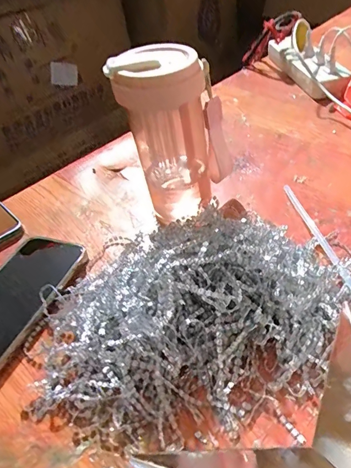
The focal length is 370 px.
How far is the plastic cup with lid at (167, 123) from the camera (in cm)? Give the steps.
Edges: (138, 46), (198, 211)
Physical span ~ 18.5 cm
Apparent span = sqrt((198 - 138)**2 + (211 - 46)**2) = 176 px
Distance = focal length * physical span / apparent span = 370 * 18.5 / 176 = 38.9 cm
